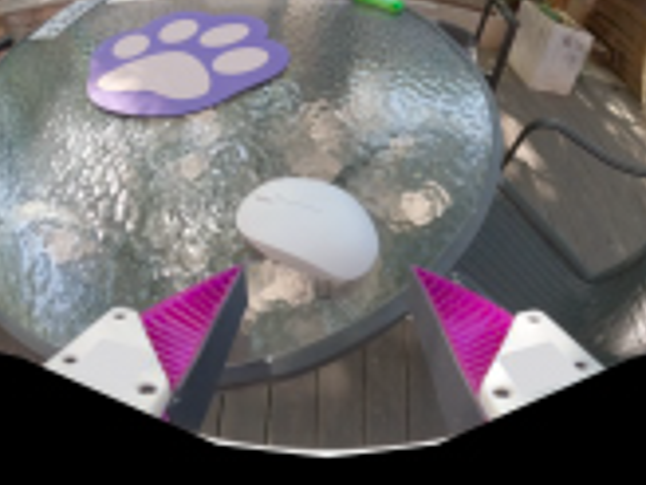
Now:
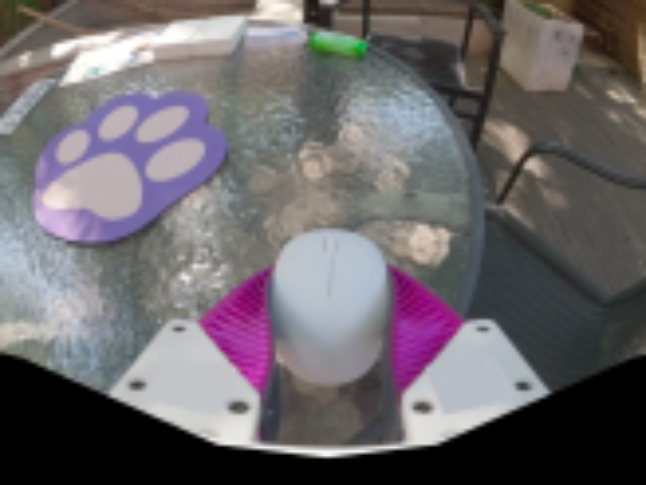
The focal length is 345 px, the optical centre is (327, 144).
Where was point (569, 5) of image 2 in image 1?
[581, 17]
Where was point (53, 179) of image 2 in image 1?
[109, 69]
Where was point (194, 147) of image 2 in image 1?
[258, 54]
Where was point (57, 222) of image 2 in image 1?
[113, 101]
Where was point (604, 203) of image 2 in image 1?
[592, 204]
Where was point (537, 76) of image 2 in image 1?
[542, 77]
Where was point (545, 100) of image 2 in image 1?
[547, 101]
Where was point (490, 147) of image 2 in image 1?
hidden
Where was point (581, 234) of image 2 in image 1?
[567, 228]
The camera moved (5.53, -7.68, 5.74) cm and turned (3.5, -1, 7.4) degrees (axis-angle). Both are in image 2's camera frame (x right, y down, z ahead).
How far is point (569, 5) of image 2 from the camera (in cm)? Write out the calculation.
In image 1: (581, 17)
Lens distortion: too large to triangulate
Depth by eye ≈ 310.7 cm
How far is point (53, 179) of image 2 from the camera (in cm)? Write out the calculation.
In image 1: (109, 69)
Lens distortion: too large to triangulate
Depth by eye ≈ 31.1 cm
